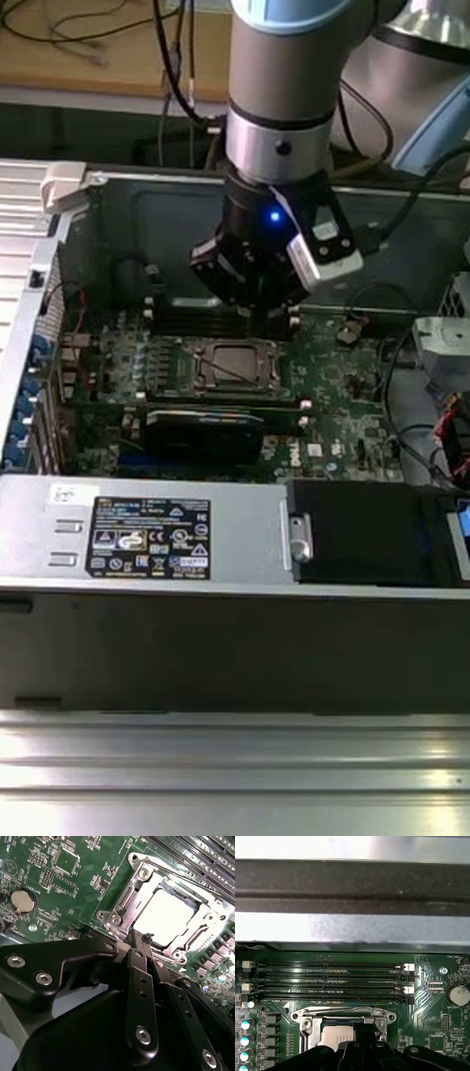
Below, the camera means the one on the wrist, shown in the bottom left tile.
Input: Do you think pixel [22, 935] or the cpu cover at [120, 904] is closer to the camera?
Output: the cpu cover at [120, 904]
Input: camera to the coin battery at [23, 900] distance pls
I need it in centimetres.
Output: 17.0 cm
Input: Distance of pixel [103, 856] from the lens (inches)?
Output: 6.0 in
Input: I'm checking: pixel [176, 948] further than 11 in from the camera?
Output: no
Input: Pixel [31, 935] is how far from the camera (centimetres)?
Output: 19.7 cm
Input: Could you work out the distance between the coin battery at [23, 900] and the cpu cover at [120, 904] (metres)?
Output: 0.085 m
